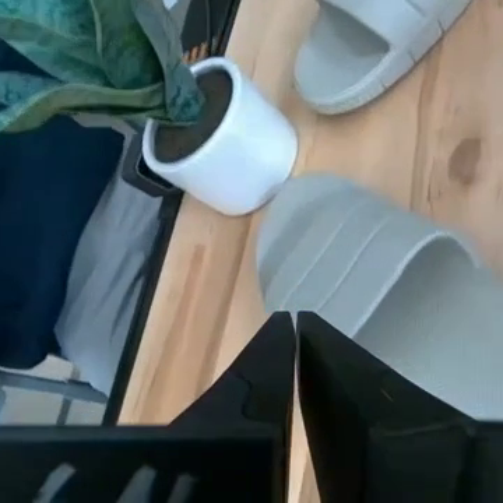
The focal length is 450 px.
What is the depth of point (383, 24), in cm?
28.1
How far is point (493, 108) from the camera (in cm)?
25.8
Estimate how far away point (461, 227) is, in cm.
24.7
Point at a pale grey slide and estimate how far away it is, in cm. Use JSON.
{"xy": [372, 35], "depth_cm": 30.2}
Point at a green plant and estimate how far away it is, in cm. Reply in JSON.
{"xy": [101, 44], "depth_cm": 23.2}
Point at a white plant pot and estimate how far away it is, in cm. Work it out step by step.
Pixel: (235, 172)
Opposite edges: (185, 190), (262, 95)
Size in pixels = sqrt((262 - 185)^2 + (190 - 95)^2) = 122 px
Real size ≈ 8.6 cm
Depth = focal length * real size / size in pixels = 450 * 8.6 / 122 = 31.7 cm
